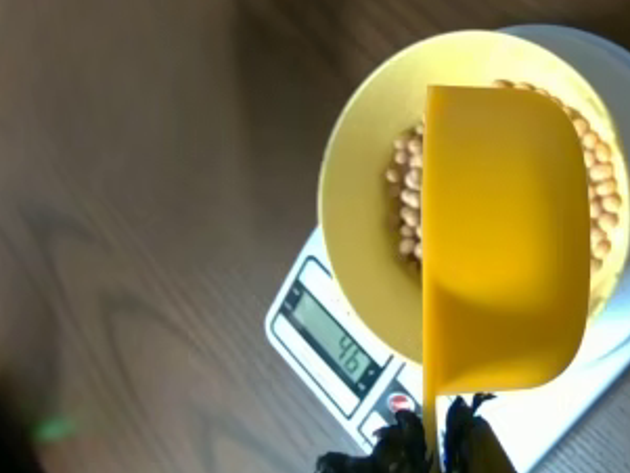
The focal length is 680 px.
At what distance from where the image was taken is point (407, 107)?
263 millimetres

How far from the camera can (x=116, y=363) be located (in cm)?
47.9

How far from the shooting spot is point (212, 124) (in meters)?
0.416

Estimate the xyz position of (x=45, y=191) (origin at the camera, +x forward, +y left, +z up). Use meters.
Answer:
(0.521, 0.191, 0.032)

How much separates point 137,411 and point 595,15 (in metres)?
0.368

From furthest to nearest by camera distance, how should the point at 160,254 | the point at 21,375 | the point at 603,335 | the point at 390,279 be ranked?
the point at 21,375 > the point at 160,254 > the point at 390,279 > the point at 603,335

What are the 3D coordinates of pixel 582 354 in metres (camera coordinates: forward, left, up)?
(0.250, -0.103, -0.046)

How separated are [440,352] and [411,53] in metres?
0.170

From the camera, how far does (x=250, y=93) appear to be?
39.8cm

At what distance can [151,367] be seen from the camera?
45.7cm

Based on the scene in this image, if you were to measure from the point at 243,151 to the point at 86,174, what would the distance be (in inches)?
5.71

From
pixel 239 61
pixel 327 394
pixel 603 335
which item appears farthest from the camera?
pixel 239 61

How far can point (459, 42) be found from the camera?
0.229 m

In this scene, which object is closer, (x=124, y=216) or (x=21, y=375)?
(x=124, y=216)

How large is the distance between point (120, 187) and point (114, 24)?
0.108m

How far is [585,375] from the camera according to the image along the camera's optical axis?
26.1cm

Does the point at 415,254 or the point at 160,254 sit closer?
the point at 415,254

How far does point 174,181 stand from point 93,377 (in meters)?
0.157

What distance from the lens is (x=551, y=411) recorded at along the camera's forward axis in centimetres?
27.1

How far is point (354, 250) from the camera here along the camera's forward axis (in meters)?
0.268

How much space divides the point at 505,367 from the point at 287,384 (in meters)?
0.307

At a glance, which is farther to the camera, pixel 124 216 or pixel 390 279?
pixel 124 216

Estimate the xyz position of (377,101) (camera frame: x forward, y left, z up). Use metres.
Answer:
(0.256, -0.024, 0.051)
